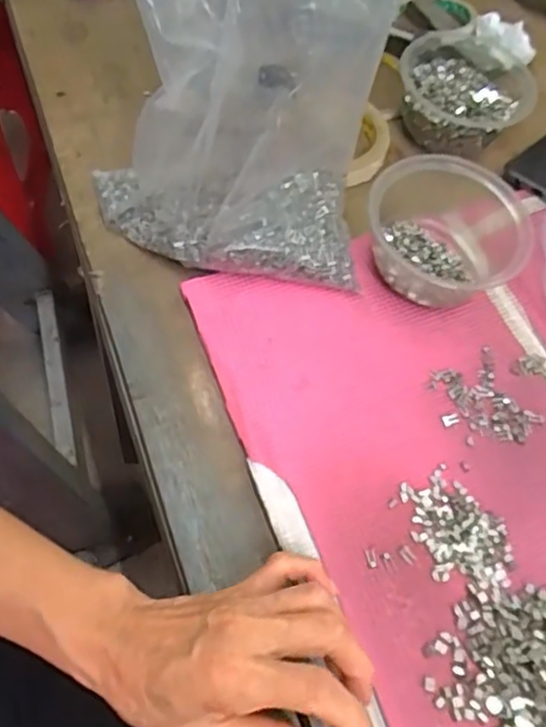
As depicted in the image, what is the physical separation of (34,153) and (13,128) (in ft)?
1.557

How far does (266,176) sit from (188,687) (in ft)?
1.050

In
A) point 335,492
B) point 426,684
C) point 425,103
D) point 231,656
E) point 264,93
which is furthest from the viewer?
point 425,103

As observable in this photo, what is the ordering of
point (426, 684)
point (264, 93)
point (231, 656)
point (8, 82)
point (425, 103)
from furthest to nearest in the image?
point (8, 82) → point (425, 103) → point (264, 93) → point (426, 684) → point (231, 656)

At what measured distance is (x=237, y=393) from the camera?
0.453 m

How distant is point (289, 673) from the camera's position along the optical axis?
1.069 feet

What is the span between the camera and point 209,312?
18.70 inches

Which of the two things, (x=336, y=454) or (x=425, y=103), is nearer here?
(x=336, y=454)

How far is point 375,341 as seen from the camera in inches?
18.81

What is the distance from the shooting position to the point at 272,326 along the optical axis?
46.8cm

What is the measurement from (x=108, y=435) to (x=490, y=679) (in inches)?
33.80

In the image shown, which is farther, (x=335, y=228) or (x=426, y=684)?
(x=335, y=228)

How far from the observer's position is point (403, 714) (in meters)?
0.382

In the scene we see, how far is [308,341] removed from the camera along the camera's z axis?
0.467 metres

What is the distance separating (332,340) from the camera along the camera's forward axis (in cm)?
47.1

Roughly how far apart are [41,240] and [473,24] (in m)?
0.876

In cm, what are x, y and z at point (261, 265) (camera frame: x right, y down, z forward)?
(-0.8, -7.0, 47.2)

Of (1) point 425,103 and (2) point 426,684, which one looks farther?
(1) point 425,103

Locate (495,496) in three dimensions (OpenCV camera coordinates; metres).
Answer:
(0.142, 0.084, 0.441)

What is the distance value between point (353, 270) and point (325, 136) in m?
0.100

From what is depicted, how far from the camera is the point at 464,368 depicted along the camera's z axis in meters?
0.479

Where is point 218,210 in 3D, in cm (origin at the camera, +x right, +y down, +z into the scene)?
(-3.9, -10.8, 46.4)

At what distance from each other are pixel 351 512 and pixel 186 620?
12.2 cm
